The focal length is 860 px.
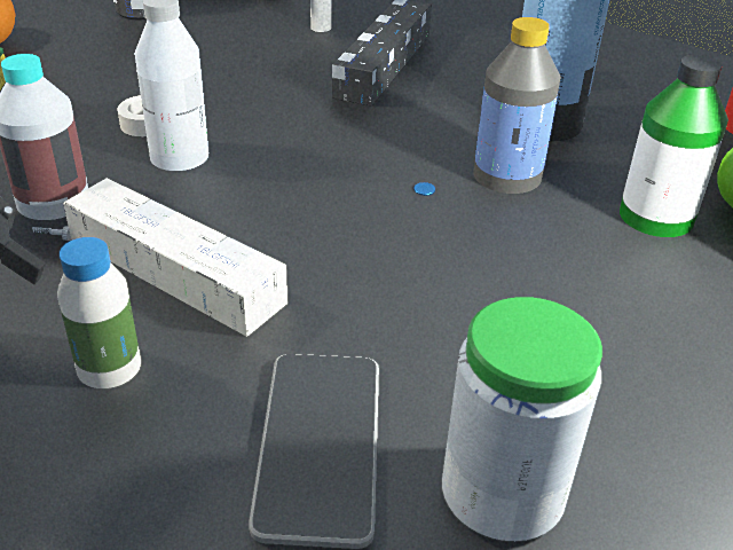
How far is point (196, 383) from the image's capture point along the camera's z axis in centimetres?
59.5

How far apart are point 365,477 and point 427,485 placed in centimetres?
3.9

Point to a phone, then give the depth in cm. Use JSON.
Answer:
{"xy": [318, 454], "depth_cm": 54.0}

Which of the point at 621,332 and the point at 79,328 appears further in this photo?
the point at 621,332

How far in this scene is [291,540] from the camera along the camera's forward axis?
49.3 cm

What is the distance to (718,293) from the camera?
0.69 metres

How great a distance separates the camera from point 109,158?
82.0 cm

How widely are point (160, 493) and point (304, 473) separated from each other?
3.47 inches

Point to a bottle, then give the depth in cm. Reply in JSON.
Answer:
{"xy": [37, 140], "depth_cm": 69.1}

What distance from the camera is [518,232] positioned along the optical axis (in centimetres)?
74.5

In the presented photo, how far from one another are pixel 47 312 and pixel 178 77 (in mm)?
239

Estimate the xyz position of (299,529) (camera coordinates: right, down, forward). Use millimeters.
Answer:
(-39, 147, 496)

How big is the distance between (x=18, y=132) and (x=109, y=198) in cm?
8.9

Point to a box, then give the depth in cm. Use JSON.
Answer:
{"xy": [181, 256], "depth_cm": 64.1}

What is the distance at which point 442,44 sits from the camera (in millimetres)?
1040

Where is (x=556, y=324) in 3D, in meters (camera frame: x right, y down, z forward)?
(0.099, 0.026, 0.458)

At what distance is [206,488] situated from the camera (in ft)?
1.73

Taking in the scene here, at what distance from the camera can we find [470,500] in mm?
492
